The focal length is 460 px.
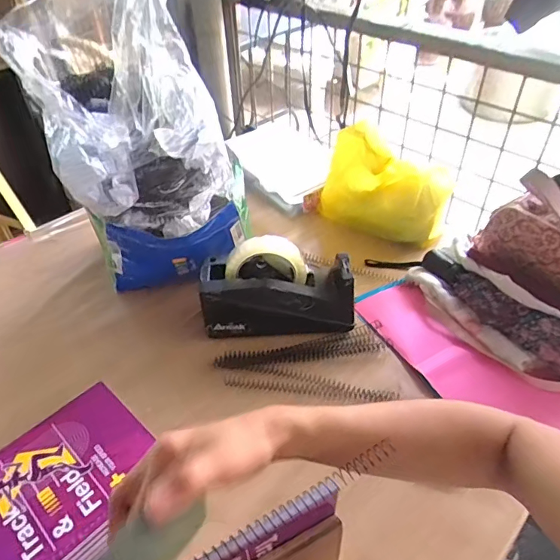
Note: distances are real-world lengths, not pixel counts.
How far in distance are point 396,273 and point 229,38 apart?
2.217ft

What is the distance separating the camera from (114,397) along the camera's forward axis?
0.55 metres

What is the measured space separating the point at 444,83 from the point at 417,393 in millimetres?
483

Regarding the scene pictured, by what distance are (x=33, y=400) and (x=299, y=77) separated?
76.0cm

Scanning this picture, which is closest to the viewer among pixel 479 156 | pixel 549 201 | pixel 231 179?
pixel 549 201

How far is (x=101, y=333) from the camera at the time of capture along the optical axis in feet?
2.17

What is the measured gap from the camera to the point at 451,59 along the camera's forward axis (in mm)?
697

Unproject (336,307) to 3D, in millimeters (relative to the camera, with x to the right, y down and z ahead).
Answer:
(79, 39, 646)

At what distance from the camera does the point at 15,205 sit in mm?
2094

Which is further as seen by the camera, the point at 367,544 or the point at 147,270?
the point at 147,270

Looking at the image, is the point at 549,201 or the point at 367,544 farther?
the point at 549,201

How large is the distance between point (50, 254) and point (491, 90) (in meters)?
0.80

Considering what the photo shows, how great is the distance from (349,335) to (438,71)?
439 mm

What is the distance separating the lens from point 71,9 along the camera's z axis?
495 mm

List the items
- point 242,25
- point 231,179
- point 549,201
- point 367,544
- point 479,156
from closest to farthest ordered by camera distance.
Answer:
point 367,544 < point 549,201 < point 231,179 < point 479,156 < point 242,25

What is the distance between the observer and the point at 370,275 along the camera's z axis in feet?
2.42

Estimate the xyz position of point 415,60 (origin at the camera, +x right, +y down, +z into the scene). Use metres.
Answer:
(0.219, -0.353, 0.740)

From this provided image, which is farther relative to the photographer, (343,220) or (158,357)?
(343,220)

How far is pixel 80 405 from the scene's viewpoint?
54.4 centimetres

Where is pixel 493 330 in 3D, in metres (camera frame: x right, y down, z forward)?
(0.294, 0.070, 0.633)

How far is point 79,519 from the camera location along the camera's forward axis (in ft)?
1.46

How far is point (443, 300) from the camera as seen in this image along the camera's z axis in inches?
26.51

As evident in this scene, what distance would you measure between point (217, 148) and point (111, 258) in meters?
0.24
